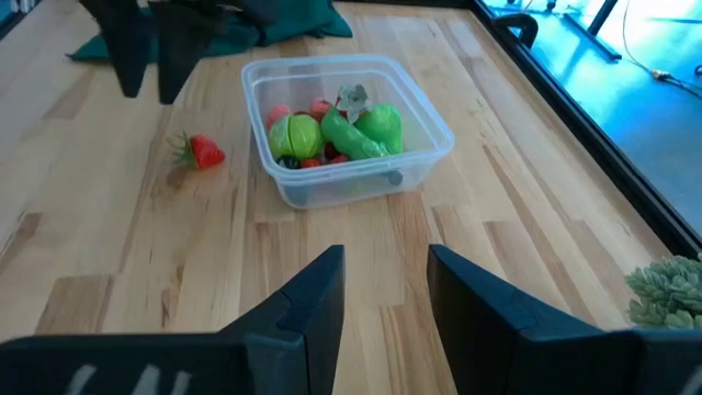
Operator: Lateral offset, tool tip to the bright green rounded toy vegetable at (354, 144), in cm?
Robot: 1.4 left
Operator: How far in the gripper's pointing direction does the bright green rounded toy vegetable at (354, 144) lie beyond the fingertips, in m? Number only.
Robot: 0.243
